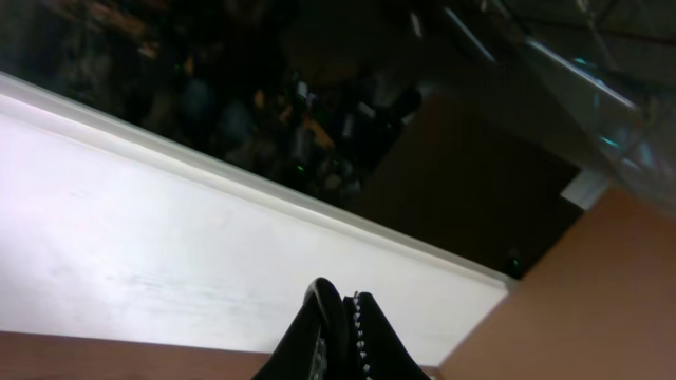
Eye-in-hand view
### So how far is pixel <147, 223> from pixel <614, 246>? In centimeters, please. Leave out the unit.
107.4

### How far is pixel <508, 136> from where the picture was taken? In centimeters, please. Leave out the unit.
110.7

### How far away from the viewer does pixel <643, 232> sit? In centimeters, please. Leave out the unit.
85.0

